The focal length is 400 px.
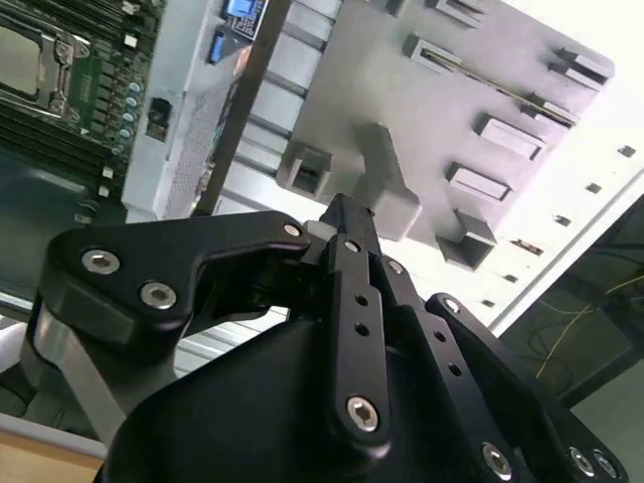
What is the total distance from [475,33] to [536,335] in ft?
5.110

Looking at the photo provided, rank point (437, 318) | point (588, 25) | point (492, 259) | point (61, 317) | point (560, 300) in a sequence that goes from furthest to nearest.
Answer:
1. point (560, 300)
2. point (492, 259)
3. point (588, 25)
4. point (437, 318)
5. point (61, 317)

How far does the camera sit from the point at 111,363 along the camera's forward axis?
7.0 centimetres

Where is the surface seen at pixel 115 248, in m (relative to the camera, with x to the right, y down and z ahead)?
(-0.041, 0.002, 0.079)

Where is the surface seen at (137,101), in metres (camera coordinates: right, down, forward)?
(-0.150, -0.112, 0.323)

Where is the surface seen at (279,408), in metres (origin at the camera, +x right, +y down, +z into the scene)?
(-0.007, 0.029, 0.068)

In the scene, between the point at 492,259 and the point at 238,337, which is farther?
the point at 238,337

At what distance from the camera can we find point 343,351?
0.250 ft

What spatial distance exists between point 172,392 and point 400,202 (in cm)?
18.4

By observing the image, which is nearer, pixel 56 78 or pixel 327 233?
pixel 327 233

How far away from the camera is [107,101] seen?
0.324 m

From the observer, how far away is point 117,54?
307 mm

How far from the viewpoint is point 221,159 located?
1.142 feet

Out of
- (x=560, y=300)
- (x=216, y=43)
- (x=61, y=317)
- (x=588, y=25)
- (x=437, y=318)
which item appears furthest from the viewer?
(x=560, y=300)

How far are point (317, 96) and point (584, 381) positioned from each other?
1.949 m

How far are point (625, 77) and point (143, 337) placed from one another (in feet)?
1.324

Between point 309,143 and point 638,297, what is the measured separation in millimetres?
1620

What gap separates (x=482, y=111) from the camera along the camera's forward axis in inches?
12.97

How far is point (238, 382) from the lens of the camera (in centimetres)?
6.9

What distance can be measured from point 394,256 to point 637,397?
67.03 inches

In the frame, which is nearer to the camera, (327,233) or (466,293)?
(327,233)

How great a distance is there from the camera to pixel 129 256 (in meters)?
0.079

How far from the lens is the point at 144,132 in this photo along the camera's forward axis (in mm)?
185
